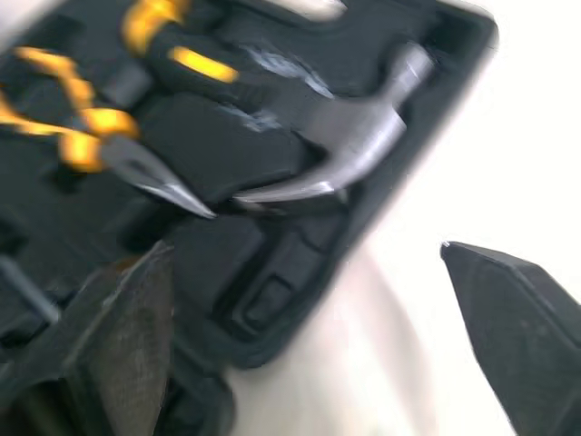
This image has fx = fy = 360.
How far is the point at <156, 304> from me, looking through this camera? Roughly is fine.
0.08 meters

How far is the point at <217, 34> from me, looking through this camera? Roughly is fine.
0.20 meters

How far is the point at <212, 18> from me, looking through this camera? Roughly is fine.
0.20 meters

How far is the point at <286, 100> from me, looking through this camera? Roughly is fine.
0.17 meters

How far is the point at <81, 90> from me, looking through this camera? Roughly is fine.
0.19 meters

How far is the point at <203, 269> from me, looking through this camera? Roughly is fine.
0.15 meters

